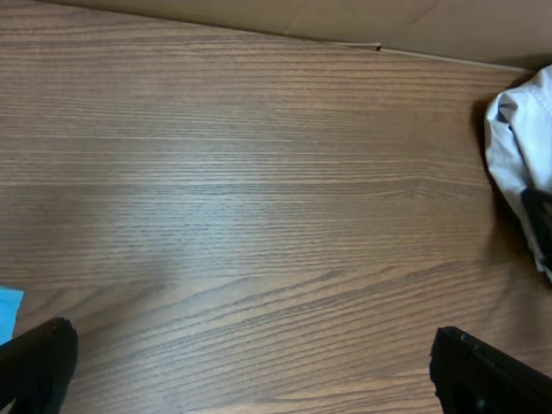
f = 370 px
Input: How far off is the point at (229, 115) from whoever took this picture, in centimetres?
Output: It's 37.8 centimetres away.
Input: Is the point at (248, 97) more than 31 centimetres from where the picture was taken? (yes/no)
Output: Yes
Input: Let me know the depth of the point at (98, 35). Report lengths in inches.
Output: About 13.3 inches.
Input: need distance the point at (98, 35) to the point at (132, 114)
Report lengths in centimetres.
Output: Straight line: 8.0 centimetres.
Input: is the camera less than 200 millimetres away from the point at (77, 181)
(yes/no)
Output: No
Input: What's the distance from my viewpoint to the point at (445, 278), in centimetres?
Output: Approximately 46.2 centimetres.
